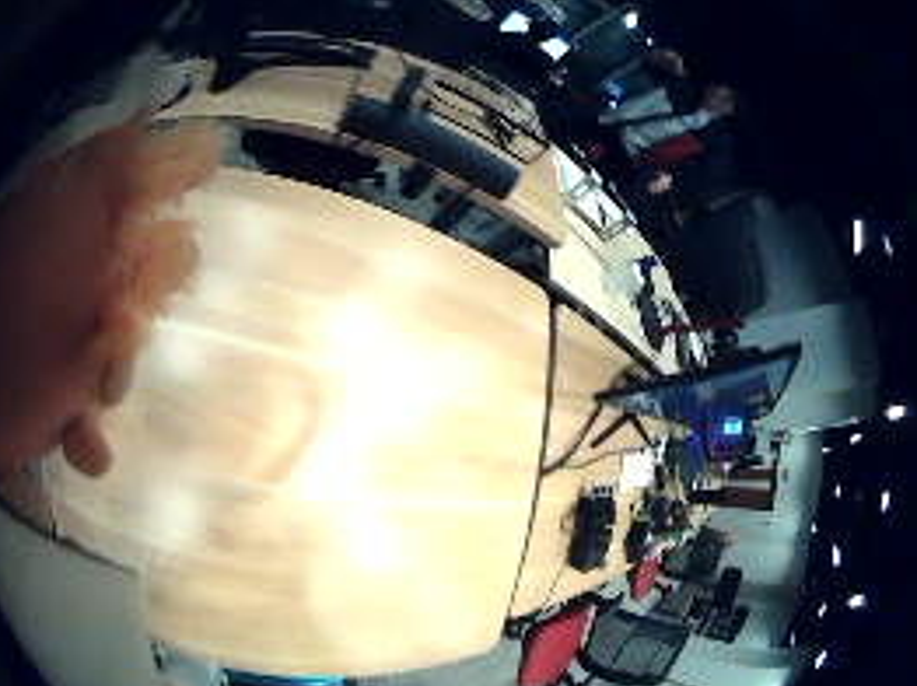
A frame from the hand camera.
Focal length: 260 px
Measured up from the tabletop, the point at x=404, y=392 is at 0.0 cm.
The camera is 33.6 cm above the tabletop.
